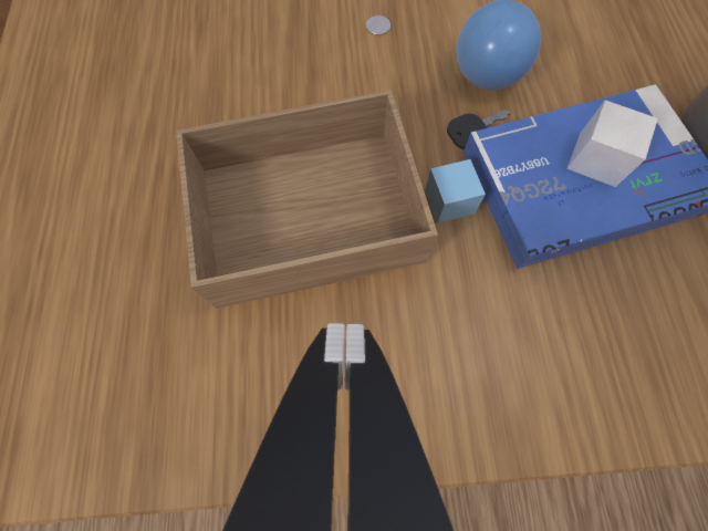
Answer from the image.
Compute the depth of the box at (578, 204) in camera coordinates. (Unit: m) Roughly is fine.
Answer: 0.26 m.
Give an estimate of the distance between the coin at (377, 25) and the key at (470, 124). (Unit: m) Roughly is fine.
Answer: 0.12 m.
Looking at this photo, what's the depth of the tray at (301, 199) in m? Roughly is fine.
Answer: 0.29 m.
